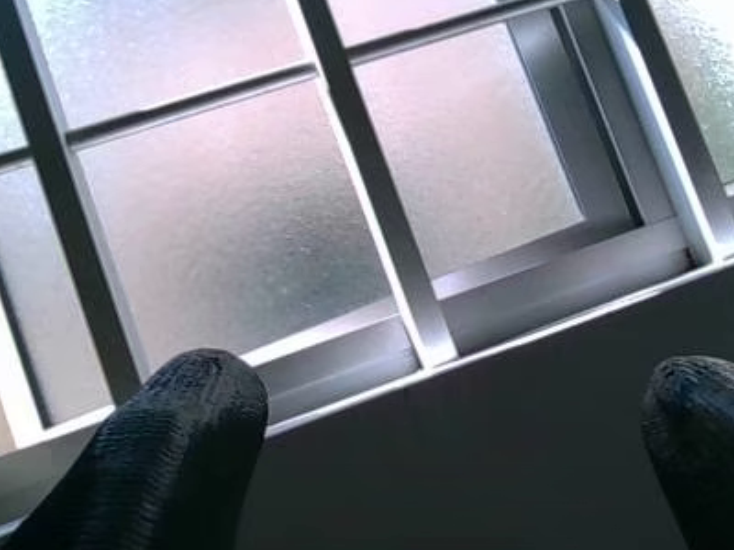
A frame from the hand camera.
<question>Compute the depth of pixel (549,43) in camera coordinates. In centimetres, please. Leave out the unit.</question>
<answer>53.1</answer>
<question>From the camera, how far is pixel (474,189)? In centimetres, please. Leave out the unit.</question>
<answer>52.2</answer>
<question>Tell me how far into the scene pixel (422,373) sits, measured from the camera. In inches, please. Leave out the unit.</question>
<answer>14.8</answer>
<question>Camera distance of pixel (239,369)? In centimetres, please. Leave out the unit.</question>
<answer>9.8</answer>
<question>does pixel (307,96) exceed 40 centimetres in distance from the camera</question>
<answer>yep</answer>
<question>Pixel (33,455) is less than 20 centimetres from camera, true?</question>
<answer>nope</answer>
